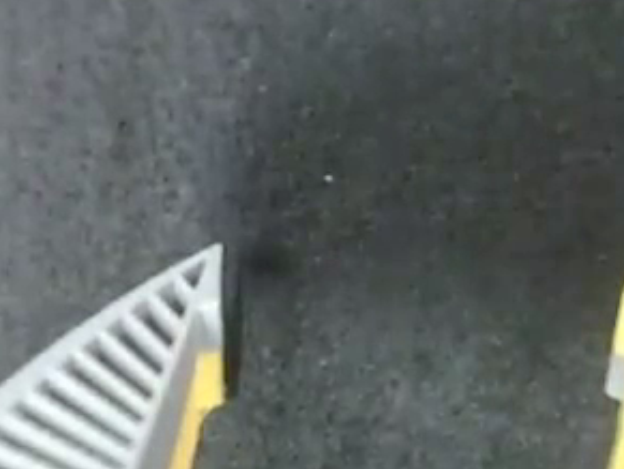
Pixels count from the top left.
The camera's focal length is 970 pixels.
Prompt: In this image, is pixel (52, 41) over 21 cm away from the camera? Format: JSON
Response: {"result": false}

Prompt: At what distance from the camera does pixel (95, 133) appear, in cm? Format: JSON
Response: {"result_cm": 12.1}

Prompt: Estimate, in the real 3D scene, the distance from pixel (52, 41) to pixel (434, 315). Report lengths in cm. Format: JSON
Response: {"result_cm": 6.0}

Prompt: Distance of pixel (404, 170) from the lens, in cm? Format: JSON
Response: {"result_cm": 12.3}

